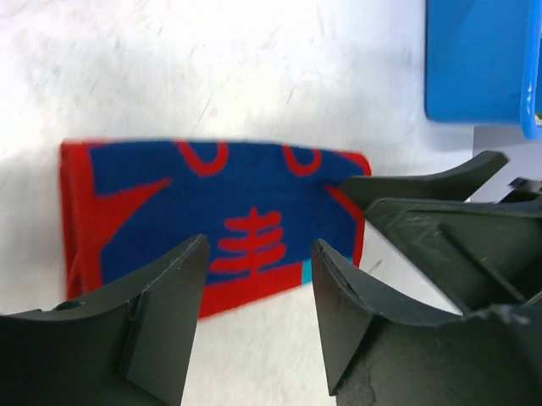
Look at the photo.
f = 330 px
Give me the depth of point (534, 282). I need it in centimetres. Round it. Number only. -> 16
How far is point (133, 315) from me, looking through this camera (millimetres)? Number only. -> 73
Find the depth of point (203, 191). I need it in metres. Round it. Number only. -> 0.23
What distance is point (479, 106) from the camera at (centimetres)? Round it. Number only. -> 39
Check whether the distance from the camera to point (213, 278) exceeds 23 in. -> no
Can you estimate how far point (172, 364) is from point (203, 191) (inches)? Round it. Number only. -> 6
